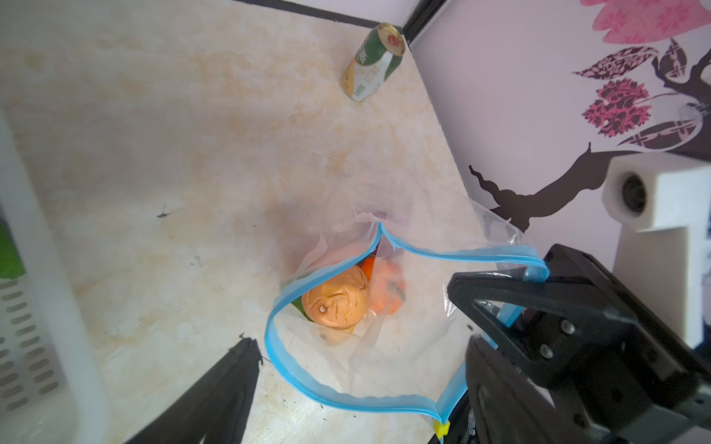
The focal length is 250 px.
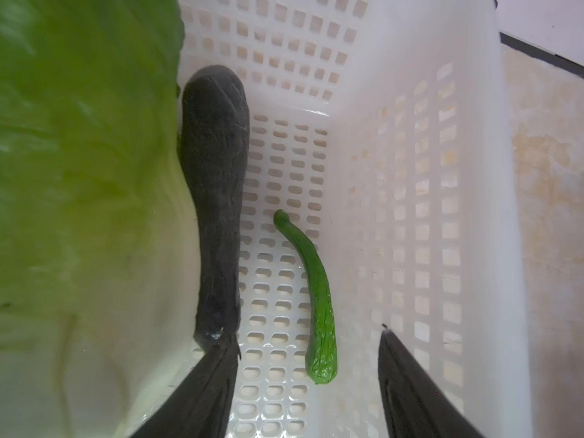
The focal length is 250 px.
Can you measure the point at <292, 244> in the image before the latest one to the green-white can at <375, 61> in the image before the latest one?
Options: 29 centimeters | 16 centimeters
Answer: 29 centimeters
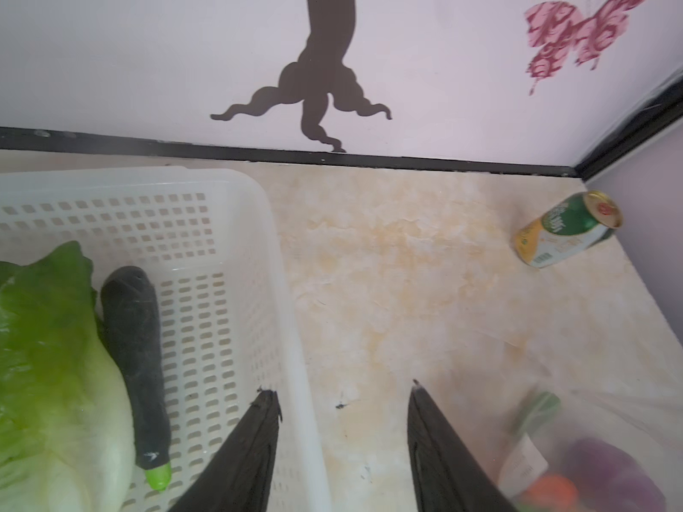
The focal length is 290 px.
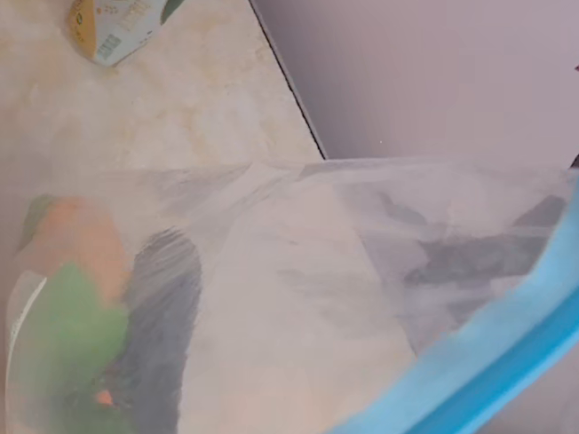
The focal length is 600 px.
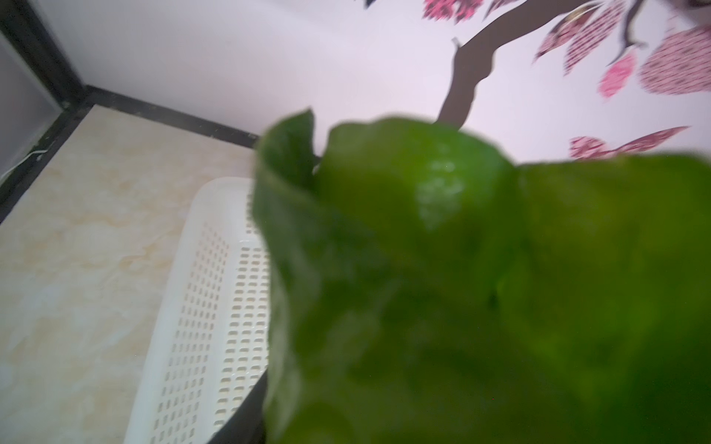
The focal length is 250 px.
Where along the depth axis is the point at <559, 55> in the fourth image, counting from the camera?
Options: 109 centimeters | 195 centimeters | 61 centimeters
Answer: 61 centimeters
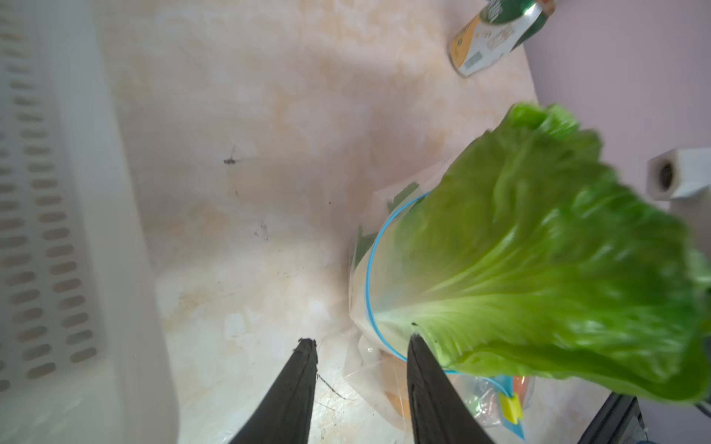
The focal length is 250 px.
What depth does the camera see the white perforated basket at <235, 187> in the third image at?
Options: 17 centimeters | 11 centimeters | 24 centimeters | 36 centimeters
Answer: 24 centimeters
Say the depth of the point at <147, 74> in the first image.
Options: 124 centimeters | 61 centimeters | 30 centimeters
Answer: 30 centimeters
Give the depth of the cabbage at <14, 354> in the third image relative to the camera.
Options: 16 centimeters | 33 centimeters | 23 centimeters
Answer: 16 centimeters
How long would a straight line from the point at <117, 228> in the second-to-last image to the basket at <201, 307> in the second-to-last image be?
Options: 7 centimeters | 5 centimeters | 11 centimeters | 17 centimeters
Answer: 17 centimeters
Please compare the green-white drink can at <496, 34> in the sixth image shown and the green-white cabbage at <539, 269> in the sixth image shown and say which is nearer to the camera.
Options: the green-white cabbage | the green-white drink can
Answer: the green-white cabbage
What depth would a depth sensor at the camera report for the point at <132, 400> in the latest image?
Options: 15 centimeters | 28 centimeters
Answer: 15 centimeters
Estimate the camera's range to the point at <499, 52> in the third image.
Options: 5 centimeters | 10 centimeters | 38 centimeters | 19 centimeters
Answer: 38 centimeters
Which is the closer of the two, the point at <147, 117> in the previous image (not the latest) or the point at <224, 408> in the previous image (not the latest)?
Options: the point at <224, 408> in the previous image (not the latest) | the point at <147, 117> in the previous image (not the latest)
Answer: the point at <224, 408> in the previous image (not the latest)
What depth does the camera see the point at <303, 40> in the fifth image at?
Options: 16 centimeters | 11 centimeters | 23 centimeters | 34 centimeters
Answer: 34 centimeters
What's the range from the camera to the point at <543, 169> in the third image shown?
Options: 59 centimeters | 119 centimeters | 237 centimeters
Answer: 59 centimeters
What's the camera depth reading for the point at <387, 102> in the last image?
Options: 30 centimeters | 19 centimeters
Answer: 30 centimeters
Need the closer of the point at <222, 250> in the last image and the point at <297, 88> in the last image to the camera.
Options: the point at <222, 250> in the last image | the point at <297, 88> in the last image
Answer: the point at <222, 250> in the last image
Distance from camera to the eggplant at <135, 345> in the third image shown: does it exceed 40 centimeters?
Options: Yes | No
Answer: No
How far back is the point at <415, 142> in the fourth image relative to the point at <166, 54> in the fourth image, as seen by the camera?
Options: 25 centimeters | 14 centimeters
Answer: 14 centimeters
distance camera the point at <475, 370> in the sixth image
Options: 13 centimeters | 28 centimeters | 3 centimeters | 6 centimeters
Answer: 13 centimeters
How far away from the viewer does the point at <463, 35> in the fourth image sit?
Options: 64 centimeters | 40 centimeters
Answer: 64 centimeters
